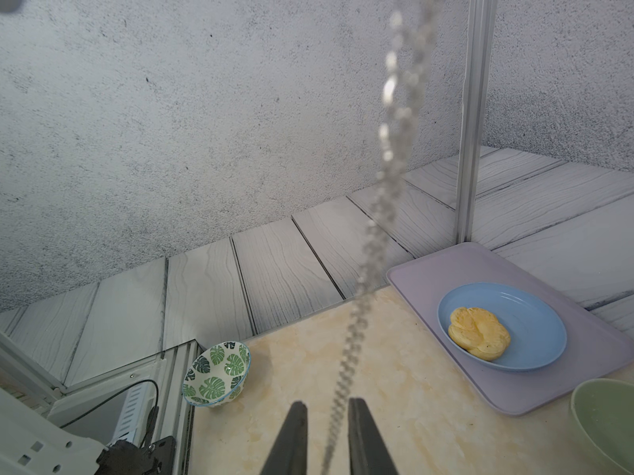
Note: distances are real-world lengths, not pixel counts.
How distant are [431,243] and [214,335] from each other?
57.3 cm

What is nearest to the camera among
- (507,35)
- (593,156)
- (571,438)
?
(571,438)

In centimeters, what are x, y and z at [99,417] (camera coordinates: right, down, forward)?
(-39.6, 30.7, 48.2)

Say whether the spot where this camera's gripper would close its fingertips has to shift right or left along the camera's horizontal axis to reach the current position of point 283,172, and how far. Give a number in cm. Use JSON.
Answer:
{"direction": "left", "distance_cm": 7.0}

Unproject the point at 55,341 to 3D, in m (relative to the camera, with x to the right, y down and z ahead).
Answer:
(-0.536, 0.200, 0.554)

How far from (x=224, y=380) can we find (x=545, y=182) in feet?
2.311

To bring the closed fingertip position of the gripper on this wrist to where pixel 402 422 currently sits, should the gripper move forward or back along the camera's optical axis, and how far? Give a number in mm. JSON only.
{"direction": "forward", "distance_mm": 287}

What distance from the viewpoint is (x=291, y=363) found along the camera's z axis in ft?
1.668

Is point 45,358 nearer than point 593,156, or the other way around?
point 593,156

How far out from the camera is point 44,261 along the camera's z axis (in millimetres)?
522

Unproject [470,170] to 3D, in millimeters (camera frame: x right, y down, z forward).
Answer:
(359, -144, 615)

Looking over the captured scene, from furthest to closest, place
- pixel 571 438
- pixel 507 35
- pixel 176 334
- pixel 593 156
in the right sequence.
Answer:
pixel 176 334
pixel 507 35
pixel 593 156
pixel 571 438

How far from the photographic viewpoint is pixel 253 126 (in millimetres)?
502

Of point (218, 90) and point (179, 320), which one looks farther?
point (179, 320)

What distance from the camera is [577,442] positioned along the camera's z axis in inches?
12.42

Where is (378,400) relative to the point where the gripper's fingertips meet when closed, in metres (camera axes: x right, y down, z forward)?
(0.096, 0.190, 0.322)

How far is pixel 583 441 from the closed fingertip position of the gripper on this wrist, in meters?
0.434

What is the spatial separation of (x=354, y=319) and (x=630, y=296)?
450mm

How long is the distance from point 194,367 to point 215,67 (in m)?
0.489

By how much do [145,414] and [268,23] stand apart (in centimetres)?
64.9

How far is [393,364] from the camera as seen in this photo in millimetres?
458

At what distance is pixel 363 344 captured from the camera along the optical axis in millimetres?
504

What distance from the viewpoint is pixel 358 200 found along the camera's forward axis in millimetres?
598

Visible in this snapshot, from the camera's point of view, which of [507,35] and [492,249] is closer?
[507,35]

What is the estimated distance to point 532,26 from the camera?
17.94 inches

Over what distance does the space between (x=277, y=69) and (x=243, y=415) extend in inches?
21.96

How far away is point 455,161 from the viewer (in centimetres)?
61.8
